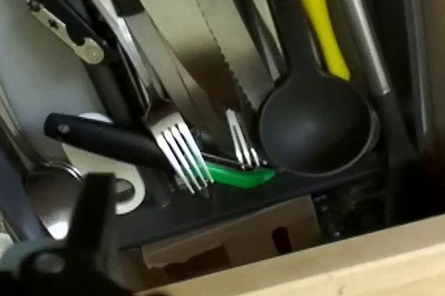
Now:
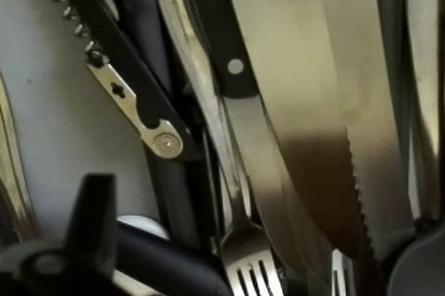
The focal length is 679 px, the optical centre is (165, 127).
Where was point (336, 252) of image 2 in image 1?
[229, 112]
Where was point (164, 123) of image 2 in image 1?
[88, 40]
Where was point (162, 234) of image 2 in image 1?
[108, 120]
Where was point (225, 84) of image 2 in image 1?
[121, 7]
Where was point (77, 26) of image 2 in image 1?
out of view
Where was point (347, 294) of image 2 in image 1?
[245, 140]
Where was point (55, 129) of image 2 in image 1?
[20, 61]
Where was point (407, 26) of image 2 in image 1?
out of view
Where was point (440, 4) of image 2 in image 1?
out of view
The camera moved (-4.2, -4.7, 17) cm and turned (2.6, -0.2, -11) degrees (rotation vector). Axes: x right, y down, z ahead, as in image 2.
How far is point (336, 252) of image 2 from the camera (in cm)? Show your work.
In image 1: (229, 112)
Lens distortion: small
Without the rotation = (229, 112) rotated by (-2.6, 0.2, 11) degrees = (230, 155)
Parallax in x = 230 - 336 = -106 px
Pixels from centre = 230 - 165 = 65 px
Depth = (focal length * move right - pixels from centre * move ahead) / parallax = (679 * (-4.2) - 65 * 17) / (-106) = (-2851.8 - 1105) / (-106) = -3956.8 / (-106) = 37.3 cm
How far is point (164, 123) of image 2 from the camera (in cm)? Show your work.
In image 1: (88, 40)
Lens distortion: small
Without the rotation = (88, 40) rotated by (-2.6, 0.2, 11) degrees = (106, 58)
Parallax in y = 58 - 123 = -65 px
Pixels from centre = 58 - 127 = -69 px
Depth = (focal length * move down - pixels from centre * move ahead) / parallax = (679 * (-4.7) - (-69) * 17) / (-65) = (-3191.3 - (-1173)) / (-65) = -2018.3 / (-65) = 31.1 cm
